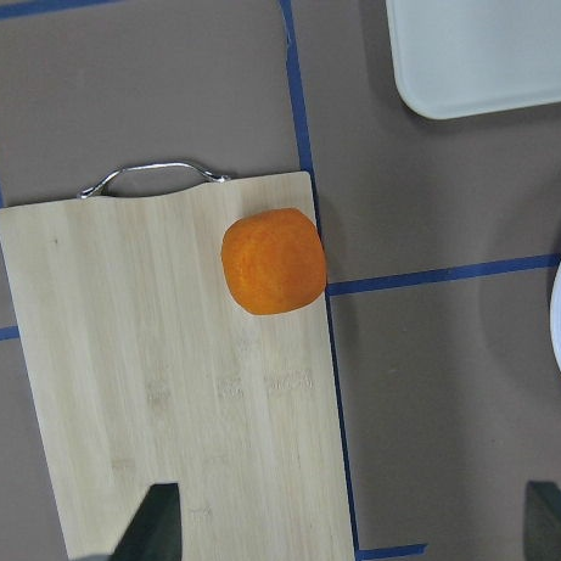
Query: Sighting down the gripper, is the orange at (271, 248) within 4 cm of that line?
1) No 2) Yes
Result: 1
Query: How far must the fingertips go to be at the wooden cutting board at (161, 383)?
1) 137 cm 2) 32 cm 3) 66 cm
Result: 2
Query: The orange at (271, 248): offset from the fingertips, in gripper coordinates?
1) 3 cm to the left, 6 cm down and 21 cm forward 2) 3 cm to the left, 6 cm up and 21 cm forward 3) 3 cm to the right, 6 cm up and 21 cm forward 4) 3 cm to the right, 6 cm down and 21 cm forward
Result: 2
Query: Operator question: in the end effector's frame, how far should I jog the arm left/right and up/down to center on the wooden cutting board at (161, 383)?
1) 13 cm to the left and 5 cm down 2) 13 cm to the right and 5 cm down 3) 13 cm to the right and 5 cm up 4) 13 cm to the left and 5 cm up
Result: 1
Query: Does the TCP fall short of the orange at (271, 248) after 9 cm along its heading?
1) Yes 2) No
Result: 1
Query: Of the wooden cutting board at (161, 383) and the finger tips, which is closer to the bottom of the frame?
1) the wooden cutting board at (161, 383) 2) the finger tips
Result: 2
